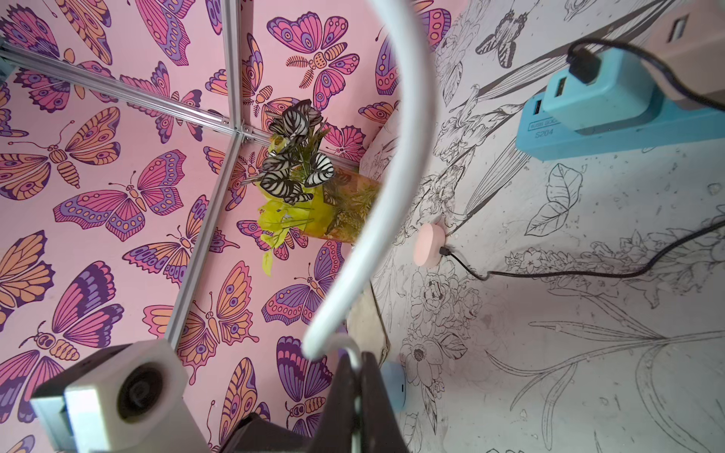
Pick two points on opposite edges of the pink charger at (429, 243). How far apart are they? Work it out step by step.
Real size ≈ 5.5 cm
Endpoints: (425, 266), (434, 224)
Size in the image = √((434 − 425)² + (266 − 224)²) = 43 px
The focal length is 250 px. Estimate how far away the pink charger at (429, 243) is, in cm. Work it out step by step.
Depth = focal length × real size ÷ size in the image = 250 × 5.5 ÷ 43 = 32.0 cm
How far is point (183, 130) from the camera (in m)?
0.740
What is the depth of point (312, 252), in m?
0.775
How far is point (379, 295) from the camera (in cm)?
50.3
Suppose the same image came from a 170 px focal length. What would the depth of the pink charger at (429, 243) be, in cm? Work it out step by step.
Depth = focal length × real size ÷ size in the image = 170 × 5.5 ÷ 43 = 21.7 cm
